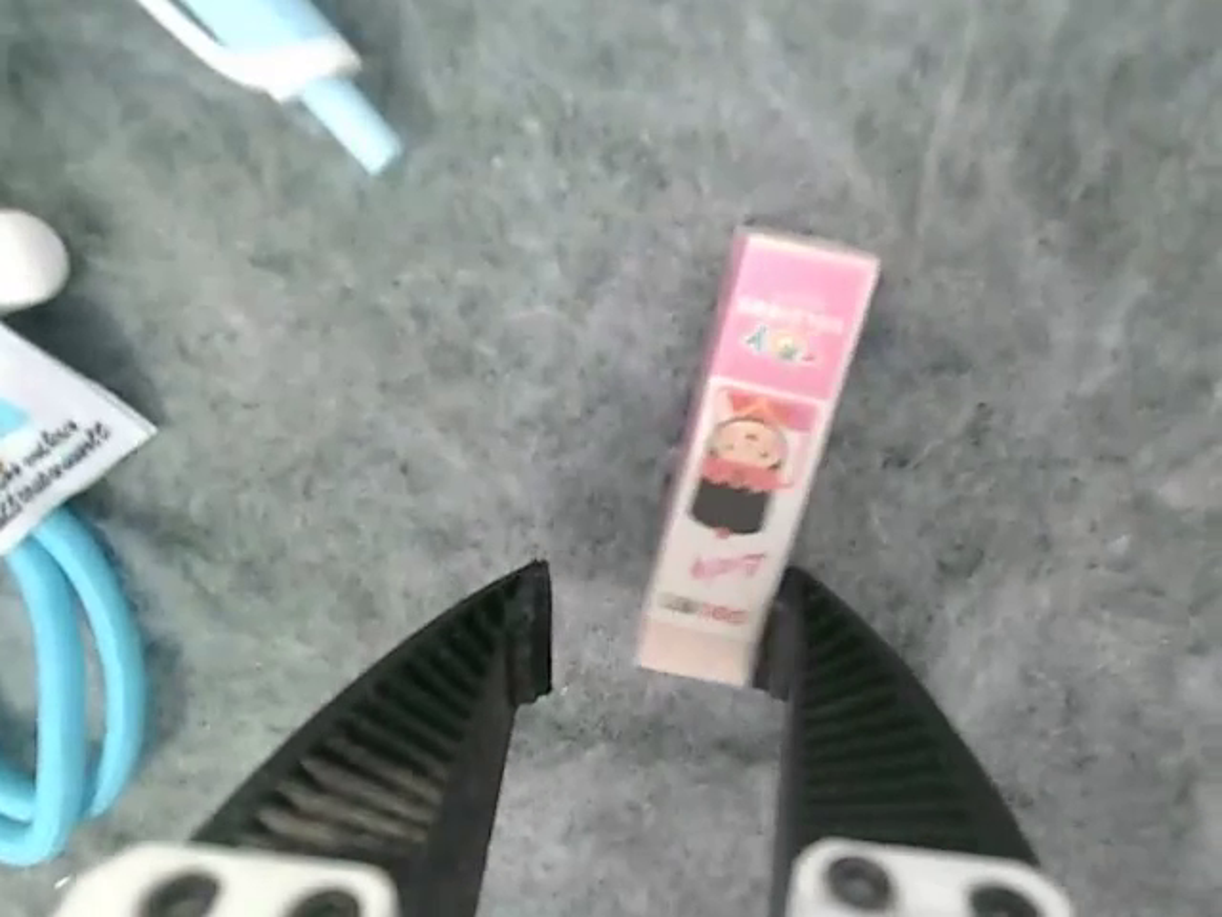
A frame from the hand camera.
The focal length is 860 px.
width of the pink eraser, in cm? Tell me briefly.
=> My estimate is 1.8 centimeters.
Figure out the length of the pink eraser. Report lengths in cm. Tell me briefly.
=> Somewhere around 6.3 centimeters.
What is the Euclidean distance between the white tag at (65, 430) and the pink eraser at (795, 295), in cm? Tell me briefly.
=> I get 9.8 centimeters.
